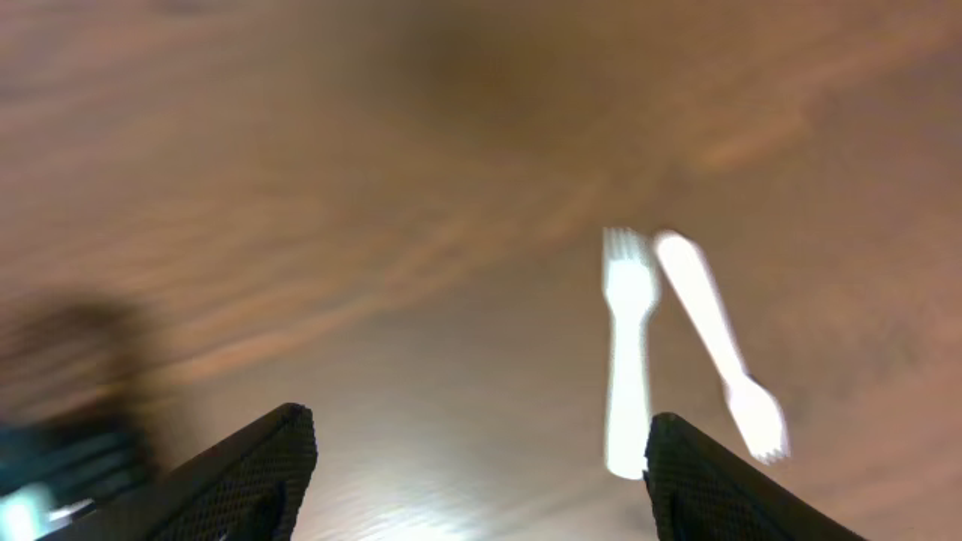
Query: In the left-right direction, how far is the fork at (633,292) from the fingers? Use millimetres. Answer in a sentence.
Result: That's 103 mm to the right.
Query: How far forward, along the gripper's axis, is the fork at (633,292) from the tips of the jaws? Use millimetres. Tell me briefly.
Result: 218 mm along the approach axis.
